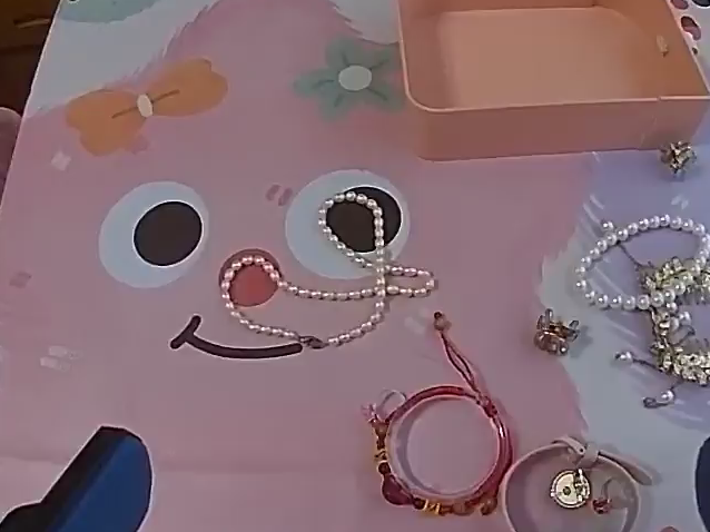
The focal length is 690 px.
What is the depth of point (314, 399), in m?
0.326
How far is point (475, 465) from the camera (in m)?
0.312
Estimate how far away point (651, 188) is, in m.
0.393
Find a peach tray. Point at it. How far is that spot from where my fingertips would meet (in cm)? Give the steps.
Where the fingertips would meet: at (425, 405), depth ~ 13.1 cm
Peach tray: at (526, 58), depth ~ 43.8 cm
Forward = object depth - fingertip depth = 43.8 - 13.1 = 30.7 cm
Right of the fingertips ~ 6.6 cm
Down from the fingertips ~ -14.5 cm
Distance = sqrt(forward**2 + right**2 + down**2) = sqrt(30.7**2 + 6.6**2 + (-14.5)**2) = 34.6 cm
